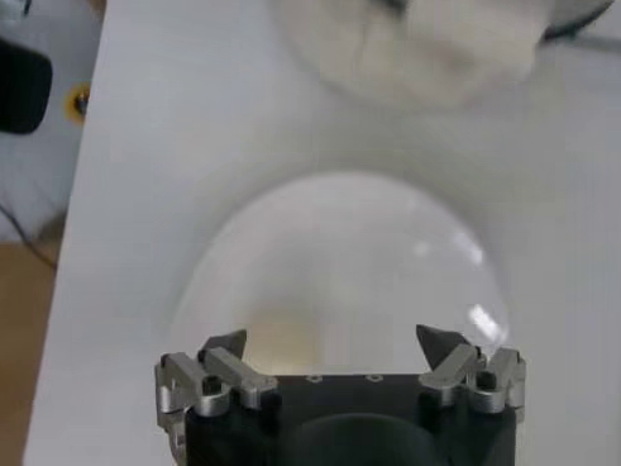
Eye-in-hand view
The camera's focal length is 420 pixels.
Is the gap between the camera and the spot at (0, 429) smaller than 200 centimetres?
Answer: Yes
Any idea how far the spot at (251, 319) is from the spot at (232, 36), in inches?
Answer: Approximately 10.3 inches
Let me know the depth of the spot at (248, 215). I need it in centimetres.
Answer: Approximately 36.3 centimetres
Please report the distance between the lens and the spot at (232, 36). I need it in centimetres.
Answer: Approximately 39.4 centimetres
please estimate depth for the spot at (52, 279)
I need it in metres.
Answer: Approximately 1.090 metres
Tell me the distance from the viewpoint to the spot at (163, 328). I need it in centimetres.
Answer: Approximately 36.1 centimetres
